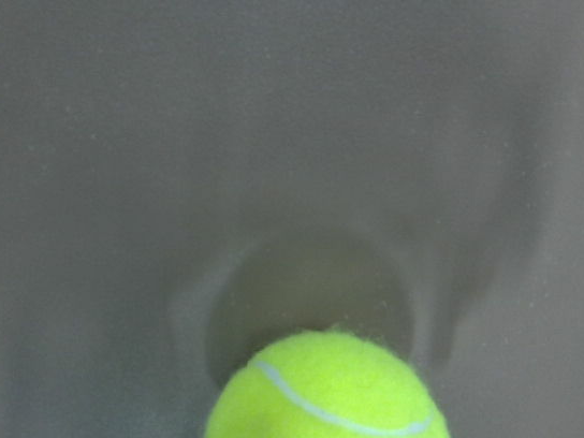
Question: Distance of point (422, 152) from the lens?
Answer: Around 15.1 centimetres.

Question: Distance of point (268, 307) from the lens?
Answer: Around 16.4 centimetres.

Question: Distance of point (516, 412) from the lens?
Answer: Around 19.2 centimetres.

Question: Distance of point (379, 323) from the lens?
Answer: Around 17.1 centimetres.

Question: Distance of point (318, 269) from the lens?
Answer: Around 16.2 centimetres.

Question: Distance of point (239, 97) from the lens?
Answer: Around 14.0 centimetres.

Question: Distance of point (304, 273) from the lens?
Answer: Around 16.1 centimetres.

